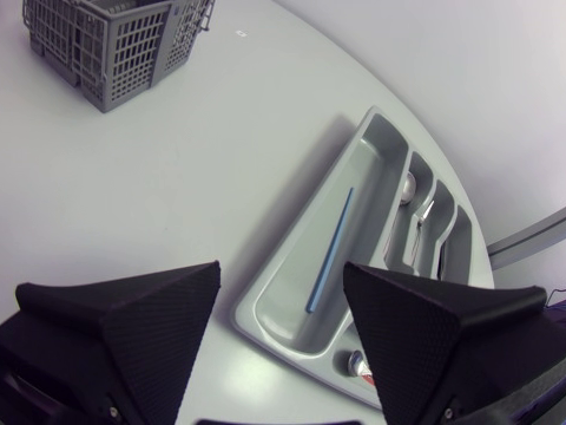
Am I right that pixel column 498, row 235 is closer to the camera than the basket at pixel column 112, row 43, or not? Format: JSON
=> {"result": false}
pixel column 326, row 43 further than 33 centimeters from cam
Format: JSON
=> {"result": true}
